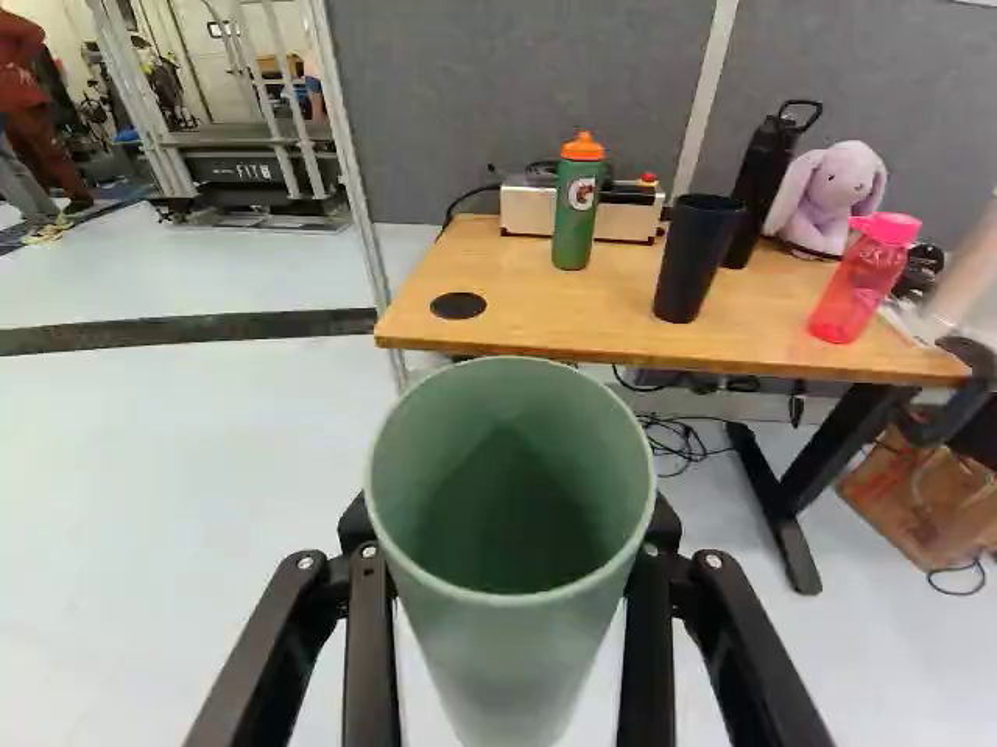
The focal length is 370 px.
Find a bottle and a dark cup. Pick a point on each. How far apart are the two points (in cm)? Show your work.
Bottle: at (874, 260), depth ≈ 46.3 cm
Dark cup: at (704, 224), depth ≈ 47.5 cm
Offset across the image ≈ 21.9 cm
Depth offset = 47.5 - 46.3 = 1.2 cm
Distance = sqrt(offset across the image^2 + depth offset^2) = sqrt(21.9^2 + 1.2^2) = 21.9 cm
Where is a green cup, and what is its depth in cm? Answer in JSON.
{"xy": [510, 470], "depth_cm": 15.2}
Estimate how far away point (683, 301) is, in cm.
55.3
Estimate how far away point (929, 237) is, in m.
0.935
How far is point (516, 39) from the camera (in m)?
0.795
